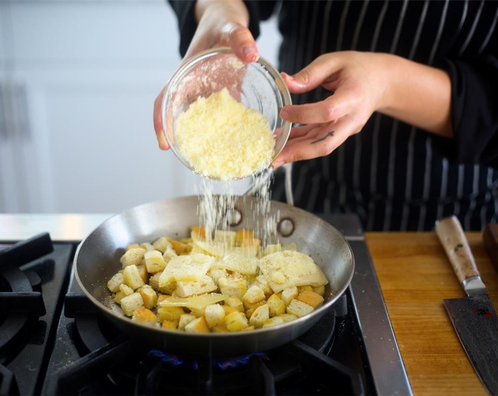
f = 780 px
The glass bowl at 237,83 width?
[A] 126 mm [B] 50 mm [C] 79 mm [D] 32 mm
A

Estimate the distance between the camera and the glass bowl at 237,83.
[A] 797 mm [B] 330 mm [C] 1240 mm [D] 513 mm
A

